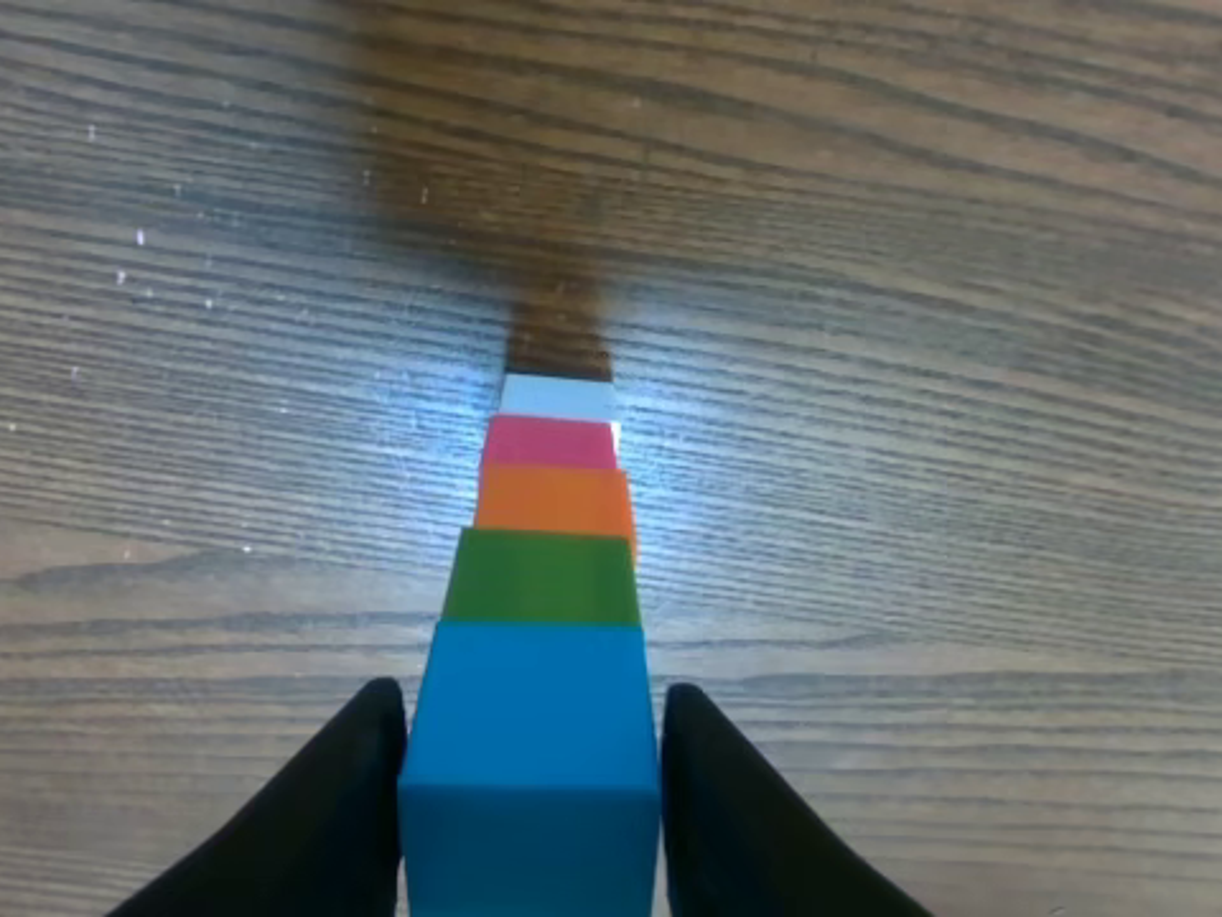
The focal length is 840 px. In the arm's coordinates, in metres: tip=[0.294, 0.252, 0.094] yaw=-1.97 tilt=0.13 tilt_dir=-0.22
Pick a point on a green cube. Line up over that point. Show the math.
Green cube: pixel (540, 579)
Spot straight below the gripper: (538, 723)
Gap right in the picture: about 0.000 m
Gap up in the picture: about 0.014 m
Picture right, in the arm's axes = (cos(yaw), sin(yaw)) = (cos(-1.97), sin(-1.97)) = (-0.389, -0.921)
Picture up, in the arm's axes = (-sin(yaw), cos(yaw)) = (0.921, -0.389)
Move = gap right * picture right + gap up * picture up = 0.000 * (-0.389, -0.921) + 0.014 * (0.921, -0.389) = (0.013, -0.005) m
Target = tip + move = (0.294, 0.252) + (0.013, -0.005) = (0.307, 0.247) m
Length of the move = sqrt(0.013^2 + (-0.005)^2) = 0.014 m
Already lined up (within 0.02 m)? 0.014 < 0.02, so yes
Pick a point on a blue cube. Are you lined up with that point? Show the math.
Blue cube: pixel (533, 767)
Spot straight below the gripper: (538, 723)
Gap right in the picture: about 0.000 m
Gap up in the picture: about 0.010 m (as if seen from straight overhead; perspective puts the point's pixel below the landing spot)
Picture right, in the arm's axes = (cos(yaw), sin(yaw)) = (cos(-1.97), sin(-1.97)) = (-0.389, -0.921)
Picture up, in the arm's axes = (-sin(yaw), cos(yaw)) = (0.921, -0.389)
Move = gap right * picture right + gap up * picture up = 0.000 * (-0.389, -0.921) + 0.010 * (0.921, -0.389) = (0.009, -0.004) m
Target = tip + move = (0.294, 0.252) + (0.009, -0.004) = (0.303, 0.248) m
Length of the move = sqrt(0.009^2 + (-0.004)^2) = 0.010 m
Lined up (within 0.02 m)? 0.010 < 0.02, so yes
